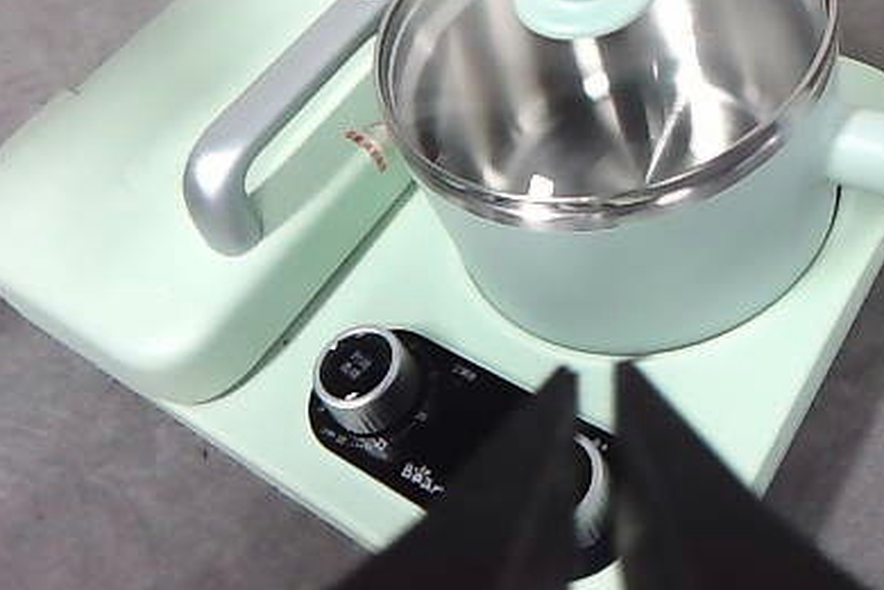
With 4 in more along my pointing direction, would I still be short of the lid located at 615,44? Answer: yep
